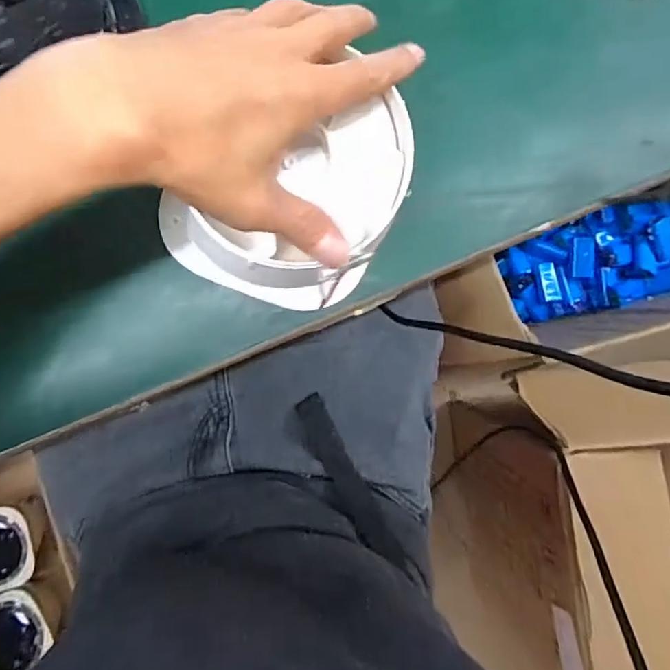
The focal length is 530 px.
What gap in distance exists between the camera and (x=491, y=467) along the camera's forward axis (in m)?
0.801

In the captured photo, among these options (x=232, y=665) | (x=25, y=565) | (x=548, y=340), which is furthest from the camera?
(x=548, y=340)

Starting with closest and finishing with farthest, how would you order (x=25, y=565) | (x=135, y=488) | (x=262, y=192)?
(x=262, y=192) → (x=135, y=488) → (x=25, y=565)

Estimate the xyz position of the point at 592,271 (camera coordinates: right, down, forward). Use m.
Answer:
(0.420, -0.114, 0.943)

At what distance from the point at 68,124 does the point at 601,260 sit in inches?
37.23

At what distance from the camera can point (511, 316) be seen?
0.719 m

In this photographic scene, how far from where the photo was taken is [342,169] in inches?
10.76

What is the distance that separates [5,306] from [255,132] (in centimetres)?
39.9

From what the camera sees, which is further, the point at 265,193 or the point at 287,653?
the point at 287,653

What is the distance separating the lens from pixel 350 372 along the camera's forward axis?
1.745 ft

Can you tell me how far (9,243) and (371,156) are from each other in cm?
37.2

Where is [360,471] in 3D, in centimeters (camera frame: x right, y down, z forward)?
(1.9, 12.0, 51.7)

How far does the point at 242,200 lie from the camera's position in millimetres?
196

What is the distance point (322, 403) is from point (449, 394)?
68.7cm

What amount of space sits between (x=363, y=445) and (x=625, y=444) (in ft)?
1.109

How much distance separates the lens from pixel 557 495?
29.40 inches

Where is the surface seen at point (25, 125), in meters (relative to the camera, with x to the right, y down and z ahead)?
(-0.101, -0.068, 0.151)

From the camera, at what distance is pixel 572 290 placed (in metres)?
0.955

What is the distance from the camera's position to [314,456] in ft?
1.661

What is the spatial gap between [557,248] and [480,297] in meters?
0.314

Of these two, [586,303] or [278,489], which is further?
[586,303]

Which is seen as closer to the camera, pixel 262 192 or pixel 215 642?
pixel 262 192

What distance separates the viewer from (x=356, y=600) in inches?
18.29
